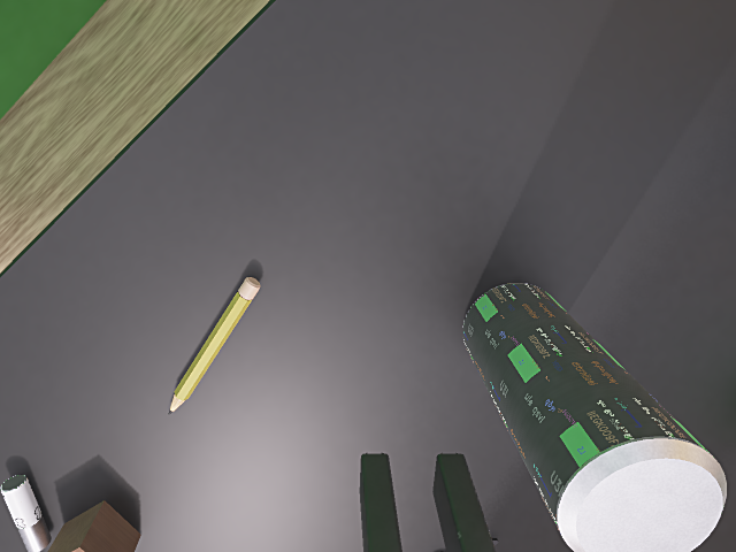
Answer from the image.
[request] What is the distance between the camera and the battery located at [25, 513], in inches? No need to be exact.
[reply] 12 in.
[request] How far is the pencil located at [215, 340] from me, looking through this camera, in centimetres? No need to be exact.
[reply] 27 cm.
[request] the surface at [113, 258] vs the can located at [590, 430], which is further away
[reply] The surface at [113, 258].
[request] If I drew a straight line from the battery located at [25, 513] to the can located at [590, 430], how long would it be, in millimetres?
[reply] 323 mm.
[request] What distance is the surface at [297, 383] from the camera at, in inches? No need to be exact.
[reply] 12 in.
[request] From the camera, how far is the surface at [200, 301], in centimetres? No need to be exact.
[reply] 27 cm.
